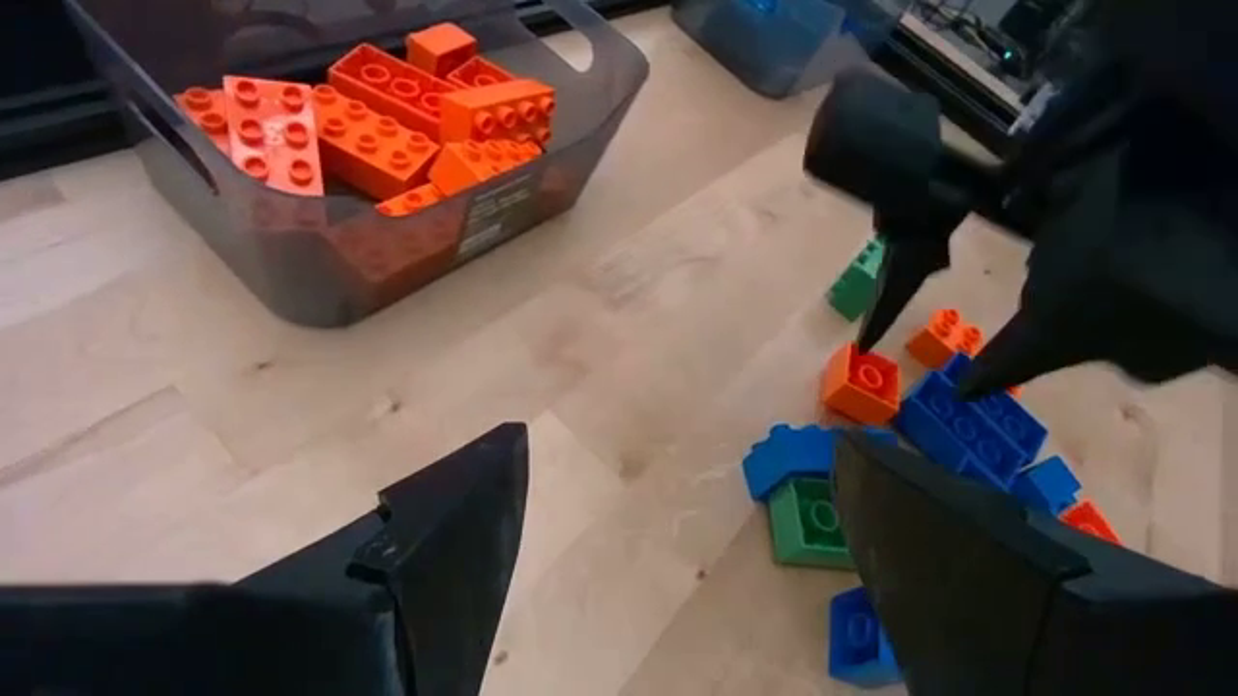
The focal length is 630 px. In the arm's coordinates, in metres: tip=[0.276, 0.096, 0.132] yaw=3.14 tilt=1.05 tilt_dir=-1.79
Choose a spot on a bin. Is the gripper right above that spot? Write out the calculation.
Bin: pixel (165, 47)
Going straight down, the gripper lands at: (510, 648)
Gap right in the picture ≈ -0.176 m
Gap up in the picture ≈ 0.201 m
Picture right, in the arm's axes = (cos(yaw), sin(yaw)) = (cos(3.14), sin(3.14)) = (-1.000, 0.002)
Picture up, in the arm's axes = (-sin(yaw), cos(yaw)) = (-0.002, -1.000)
Move = gap right · picture right + gap up · picture up = -0.176 · (-1.000, 0.002) + 0.201 · (-0.002, -1.000) = (0.176, -0.201) m
New position = tip + move = (0.276, 0.096) + (0.176, -0.201) = (0.452, -0.105) m
Distance to move = √(0.176² + (-0.201)²) = 0.267 m
Lined up (within 0.02 m)? 0.267 ≥ 0.02, so no
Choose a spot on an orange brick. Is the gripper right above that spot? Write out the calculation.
Orange brick: pixel (380, 153)
Going straight down, the gripper lands at: (510, 648)
Gap right in the picture ≈ -0.089 m
Gap up in the picture ≈ 0.194 m
Picture right, in the arm's axes = (cos(yaw), sin(yaw)) = (cos(3.14), sin(3.14)) = (-1.000, 0.002)
Picture up, in the arm's axes = (-sin(yaw), cos(yaw)) = (-0.002, -1.000)
Move = gap right · picture right + gap up · picture up = -0.089 · (-1.000, 0.002) + 0.194 · (-0.002, -1.000) = (0.089, -0.194) m
New position = tip + move = (0.276, 0.096) + (0.089, -0.194) = (0.365, -0.098) m
Distance to move = √(0.089² + (-0.194)²) = 0.213 m
Lined up (within 0.02 m)? 0.213 ≥ 0.02, so no
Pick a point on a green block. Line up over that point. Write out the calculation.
Green block: pixel (809, 544)
Going straight down, the gripper lands at: (510, 648)
Gap right in the picture ≈ 0.119 m
Gap up in the picture ≈ 0.046 m
Picture right, in the arm's axes = (cos(yaw), sin(yaw)) = (cos(3.14), sin(3.14)) = (-1.000, 0.002)
Picture up, in the arm's axes = (-sin(yaw), cos(yaw)) = (-0.002, -1.000)
Move = gap right · picture right + gap up · picture up = 0.119 · (-1.000, 0.002) + 0.046 · (-0.002, -1.000) = (-0.119, -0.046) m
New position = tip + move = (0.276, 0.096) + (-0.119, -0.046) = (0.157, 0.050) m
Distance to move = √((-0.119)² + (-0.046)²) = 0.128 m
Lined up before moving (within 0.02 m)? 0.128 ≥ 0.02, so no
